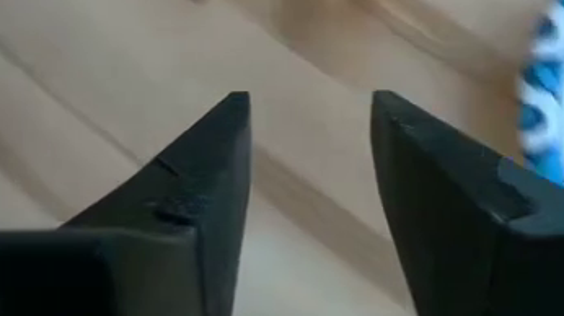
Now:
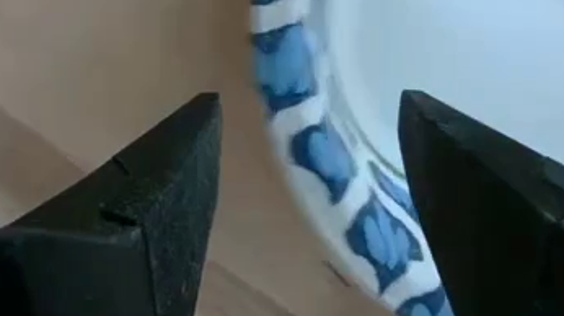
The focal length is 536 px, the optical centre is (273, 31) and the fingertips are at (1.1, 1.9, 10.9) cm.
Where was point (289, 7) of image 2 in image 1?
[548, 132]
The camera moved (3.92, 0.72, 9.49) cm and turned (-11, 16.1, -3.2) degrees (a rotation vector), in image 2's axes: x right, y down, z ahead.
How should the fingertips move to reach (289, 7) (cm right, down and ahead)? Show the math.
Same point in image 1: (548, 132)
Lens distortion: small
Corrected for the turn = (548, 132) rotated by (11, -16.1, 3.2) degrees = (372, 32)
Parallax in x = 372 − 289 = 83 px
Pixels from centre = 372 − 273 = 99 px
Depth = (focal length × move right − pixels from centre × move ahead) / parallax = (536 × 3.92 − 99 × 9.49) / 83 = (2101.12 − 939.51) / 83 = 1161.61 / 83 = 14.0 cm
Right of the camera = (x − centre x) × depth / focal length = (289 − 273) × 14.0 / 536 = 0.4 cm
Down from the camera = (y − centre y) × depth / focal length = (7 − 31) × 14.0 / 536 = -0.6 cm
Offset = (right, down, depth) − fingertips = (0.4, -0.6, 14.0) − (1.1, 1.9, 10.9) = (-0.7, -2.5, 3.1) cm
Is that point where the fingertips would close? no
